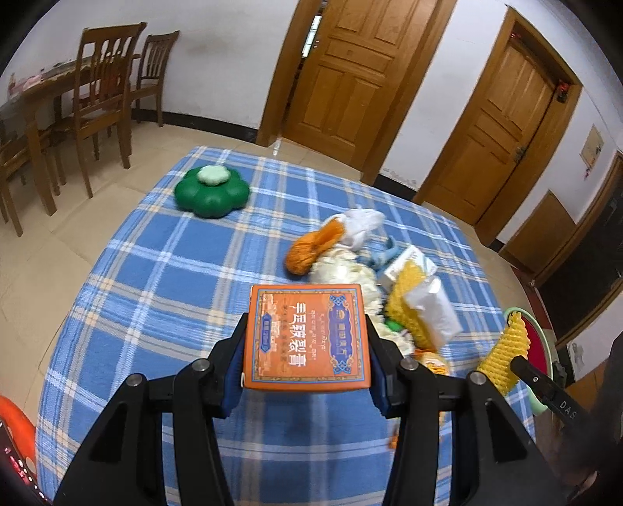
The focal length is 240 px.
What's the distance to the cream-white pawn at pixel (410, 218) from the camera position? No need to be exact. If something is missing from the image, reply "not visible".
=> not visible
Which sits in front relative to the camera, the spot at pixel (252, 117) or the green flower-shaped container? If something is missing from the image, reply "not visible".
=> I'd say the green flower-shaped container.
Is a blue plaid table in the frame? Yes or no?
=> yes
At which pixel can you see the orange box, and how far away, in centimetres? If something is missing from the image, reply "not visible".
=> (307, 334), 9 cm
